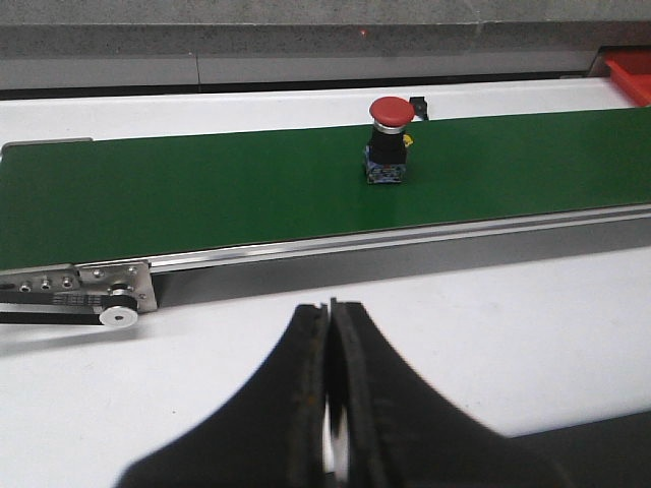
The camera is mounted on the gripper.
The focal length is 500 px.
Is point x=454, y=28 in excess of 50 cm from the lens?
Yes
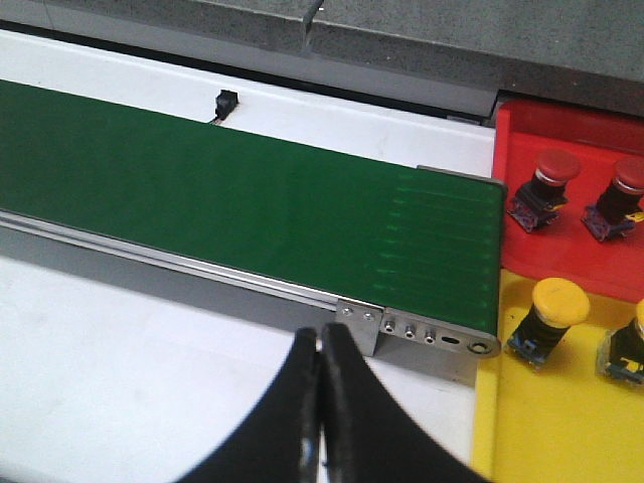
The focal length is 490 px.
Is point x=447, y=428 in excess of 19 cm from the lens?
Yes
